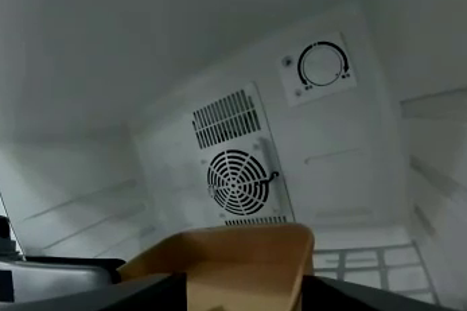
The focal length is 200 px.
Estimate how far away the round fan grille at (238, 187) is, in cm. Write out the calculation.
Physical size: about 7.6 cm
Endpoints: (238, 151), (238, 214)
Apparent size = 214 - 151 = 63 px
Depth = focal length * physical size / apparent size = 200 * 7.6 / 63 = 24.1 cm
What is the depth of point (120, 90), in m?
0.199
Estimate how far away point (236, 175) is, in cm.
22.6
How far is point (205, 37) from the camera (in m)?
0.157
